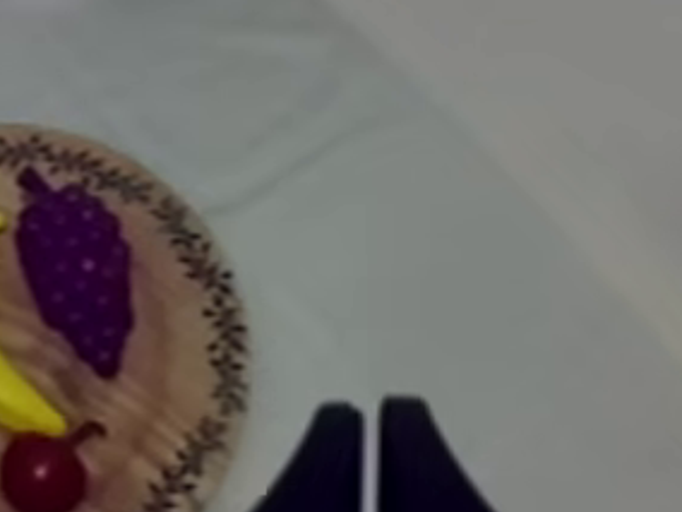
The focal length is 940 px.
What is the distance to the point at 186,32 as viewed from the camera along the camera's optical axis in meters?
0.655

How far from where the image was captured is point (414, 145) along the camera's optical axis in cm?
65.6

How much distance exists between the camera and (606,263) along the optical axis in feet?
2.085

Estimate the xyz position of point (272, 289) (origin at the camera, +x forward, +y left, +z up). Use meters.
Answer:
(0.578, 0.042, -0.021)

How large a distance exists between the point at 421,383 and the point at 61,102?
0.301 m

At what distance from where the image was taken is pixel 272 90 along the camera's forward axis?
649 mm

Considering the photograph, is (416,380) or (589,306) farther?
(589,306)

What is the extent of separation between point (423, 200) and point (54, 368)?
0.270m

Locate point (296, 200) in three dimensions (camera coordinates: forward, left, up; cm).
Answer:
(61.1, 2.9, 3.6)

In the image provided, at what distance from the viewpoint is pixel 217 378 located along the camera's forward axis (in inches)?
20.91

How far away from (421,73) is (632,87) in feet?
0.559

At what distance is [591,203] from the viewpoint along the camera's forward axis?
0.625 m

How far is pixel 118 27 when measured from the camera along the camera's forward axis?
644mm

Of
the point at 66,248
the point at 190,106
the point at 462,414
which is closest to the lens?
the point at 66,248

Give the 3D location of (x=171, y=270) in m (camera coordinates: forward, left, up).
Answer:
(0.558, 0.102, -0.009)

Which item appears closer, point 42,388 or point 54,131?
point 42,388

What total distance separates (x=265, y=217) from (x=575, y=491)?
10.34 inches

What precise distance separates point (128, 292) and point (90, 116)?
14.7 cm

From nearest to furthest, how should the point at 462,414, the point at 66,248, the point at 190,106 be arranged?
1. the point at 66,248
2. the point at 462,414
3. the point at 190,106

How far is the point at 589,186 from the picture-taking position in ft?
2.027

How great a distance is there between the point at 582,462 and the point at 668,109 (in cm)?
23.0

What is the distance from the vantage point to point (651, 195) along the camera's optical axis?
58.6 cm
